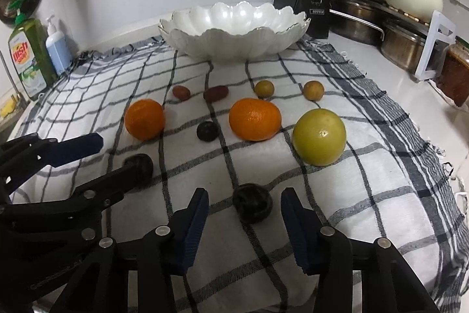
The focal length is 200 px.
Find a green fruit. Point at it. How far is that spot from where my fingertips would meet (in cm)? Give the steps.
Where the fingertips would meet: at (246, 193), depth ≈ 12.9 cm
Green fruit: at (320, 132), depth ≈ 14.8 cm
Ahead = object depth - fingertip depth = 14.8 - 12.9 = 1.9 cm
Right of the fingertips ≈ 5.8 cm
Down from the fingertips ≈ -4.1 cm
Distance = √(ahead² + right² + down²) = √(1.9² + 5.8² + (-4.1)²) = 7.4 cm
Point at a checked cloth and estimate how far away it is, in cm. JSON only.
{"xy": [387, 186], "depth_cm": 14.7}
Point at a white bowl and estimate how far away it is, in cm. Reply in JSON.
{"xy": [221, 32], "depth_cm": 23.1}
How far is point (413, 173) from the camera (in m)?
0.154
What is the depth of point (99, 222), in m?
0.076
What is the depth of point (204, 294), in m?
0.098
